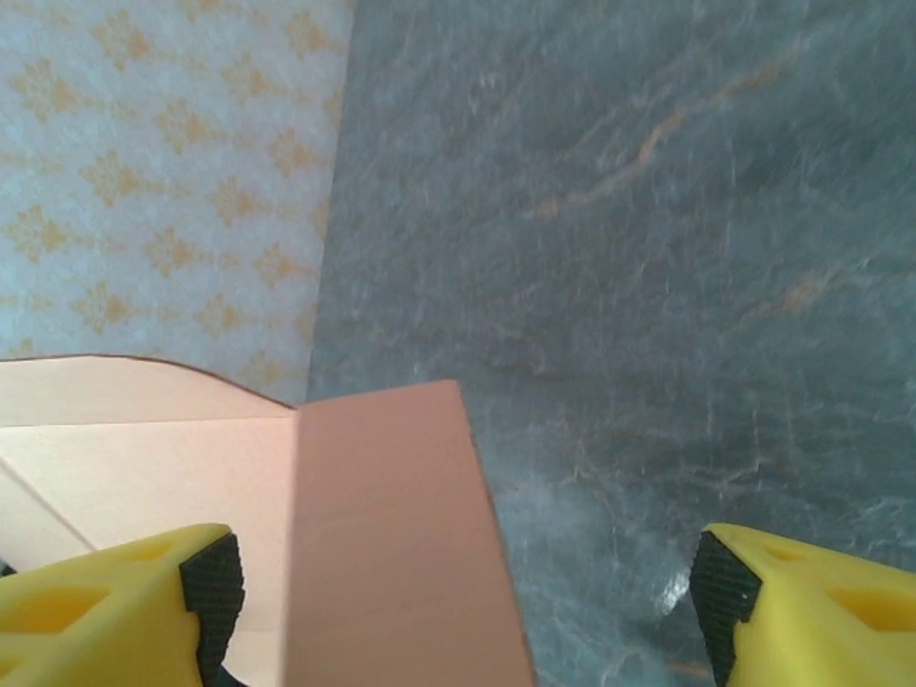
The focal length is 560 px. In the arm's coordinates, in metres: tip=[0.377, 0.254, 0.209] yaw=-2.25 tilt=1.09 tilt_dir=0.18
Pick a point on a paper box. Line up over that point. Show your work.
Paper box: pixel (122, 450)
Where the gripper would land: (895, 484)
Offset right in the picture ≈ -0.107 m
Offset up in the picture ≈ 0.014 m
Picture right, in the arm's axes = (cos(yaw), sin(yaw)) = (cos(-2.25), sin(-2.25)) = (-0.628, -0.778)
Picture up, in the arm's axes = (-sin(yaw), cos(yaw)) = (0.778, -0.628)
Move = offset right · picture right + offset up · picture up = -0.107 · (-0.628, -0.778) + 0.014 · (0.778, -0.628) = (0.078, 0.074) m
Goal = tip + move = (0.377, 0.254) + (0.078, 0.074) = (0.455, 0.328) m
Distance to move = √(0.078² + 0.074²) = 0.108 m
Lined up before the move (within 0.02 m)? 0.108 ≥ 0.02, so no
